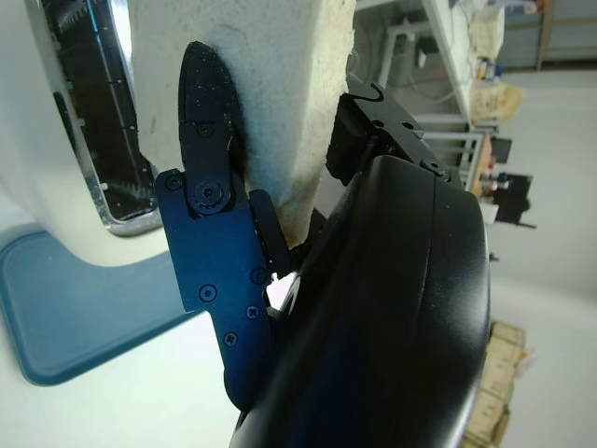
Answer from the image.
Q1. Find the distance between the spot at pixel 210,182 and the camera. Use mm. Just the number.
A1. 76

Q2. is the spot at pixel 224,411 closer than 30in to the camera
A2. Yes

